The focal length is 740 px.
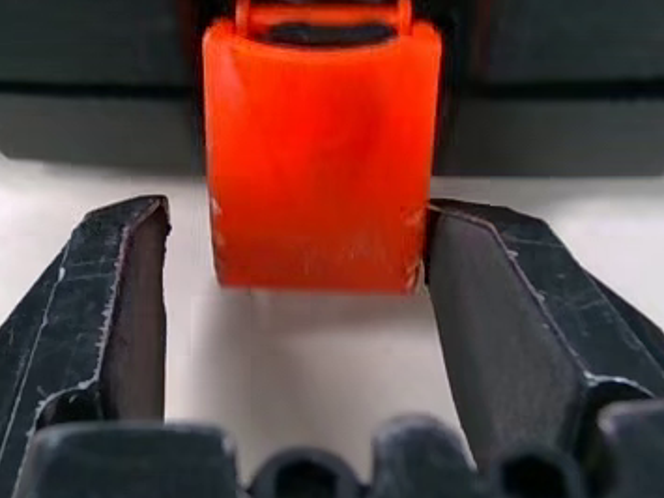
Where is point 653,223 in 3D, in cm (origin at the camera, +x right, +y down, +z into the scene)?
(5.2, -0.4, 12.8)

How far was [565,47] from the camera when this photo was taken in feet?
0.303

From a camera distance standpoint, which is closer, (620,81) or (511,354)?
(511,354)

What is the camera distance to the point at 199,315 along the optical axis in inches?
4.76

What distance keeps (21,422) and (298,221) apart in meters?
0.048

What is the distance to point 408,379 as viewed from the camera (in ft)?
0.386

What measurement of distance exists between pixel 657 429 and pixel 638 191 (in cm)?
7.3

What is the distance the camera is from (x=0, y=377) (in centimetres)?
6.3

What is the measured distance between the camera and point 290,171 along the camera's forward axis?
9.3cm

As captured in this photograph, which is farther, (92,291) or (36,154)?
(36,154)

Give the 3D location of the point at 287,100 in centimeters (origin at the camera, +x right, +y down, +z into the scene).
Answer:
(-0.5, -1.8, 8.8)

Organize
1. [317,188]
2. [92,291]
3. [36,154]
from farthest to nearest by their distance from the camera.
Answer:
[36,154], [317,188], [92,291]

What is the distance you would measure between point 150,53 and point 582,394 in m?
0.064

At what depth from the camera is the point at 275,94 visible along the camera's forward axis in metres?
0.087

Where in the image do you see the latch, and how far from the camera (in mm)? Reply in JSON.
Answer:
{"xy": [322, 150], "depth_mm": 92}

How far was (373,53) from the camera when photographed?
0.276 ft

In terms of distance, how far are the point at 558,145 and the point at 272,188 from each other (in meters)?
0.044

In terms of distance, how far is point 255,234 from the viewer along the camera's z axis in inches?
3.92
